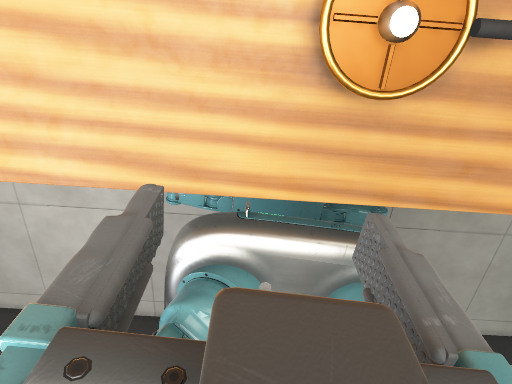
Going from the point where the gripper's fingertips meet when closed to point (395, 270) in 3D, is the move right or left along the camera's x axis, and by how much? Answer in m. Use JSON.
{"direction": "right", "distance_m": 0.047}

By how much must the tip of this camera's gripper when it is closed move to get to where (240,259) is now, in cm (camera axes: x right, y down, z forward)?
(-3.1, 10.3, 41.1)

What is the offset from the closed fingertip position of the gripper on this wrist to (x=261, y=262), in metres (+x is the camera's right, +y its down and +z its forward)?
(0.006, 0.109, 0.416)

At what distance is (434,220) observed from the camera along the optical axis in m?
1.332

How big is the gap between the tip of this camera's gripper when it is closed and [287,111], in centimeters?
25.5

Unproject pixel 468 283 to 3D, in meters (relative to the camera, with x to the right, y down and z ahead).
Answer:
(0.970, 0.417, 1.486)

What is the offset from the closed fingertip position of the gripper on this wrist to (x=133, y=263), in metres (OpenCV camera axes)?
(-0.043, 0.008, -0.051)

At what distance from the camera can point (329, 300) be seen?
0.055 metres

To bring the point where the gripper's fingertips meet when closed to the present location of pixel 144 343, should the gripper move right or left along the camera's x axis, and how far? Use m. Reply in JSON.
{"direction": "left", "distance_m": 0.026}

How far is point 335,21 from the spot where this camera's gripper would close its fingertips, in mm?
252

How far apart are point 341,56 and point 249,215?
0.332 m

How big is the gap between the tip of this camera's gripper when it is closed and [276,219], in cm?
44.1

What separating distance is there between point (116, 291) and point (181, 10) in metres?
0.329

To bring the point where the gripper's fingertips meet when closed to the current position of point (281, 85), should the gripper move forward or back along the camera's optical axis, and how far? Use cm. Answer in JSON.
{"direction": "forward", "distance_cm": 21.3}

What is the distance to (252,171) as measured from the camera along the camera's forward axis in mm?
420

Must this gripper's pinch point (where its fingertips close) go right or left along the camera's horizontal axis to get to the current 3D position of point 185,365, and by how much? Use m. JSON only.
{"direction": "left", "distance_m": 0.017}

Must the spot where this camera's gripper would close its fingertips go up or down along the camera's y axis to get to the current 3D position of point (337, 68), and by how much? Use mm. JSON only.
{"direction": "up", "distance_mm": 141}

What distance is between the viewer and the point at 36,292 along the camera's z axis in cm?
153.5

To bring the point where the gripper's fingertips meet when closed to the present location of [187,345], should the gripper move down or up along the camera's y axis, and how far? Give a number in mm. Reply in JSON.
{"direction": "down", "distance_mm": 17}

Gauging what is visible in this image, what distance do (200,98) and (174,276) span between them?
1.143 feet
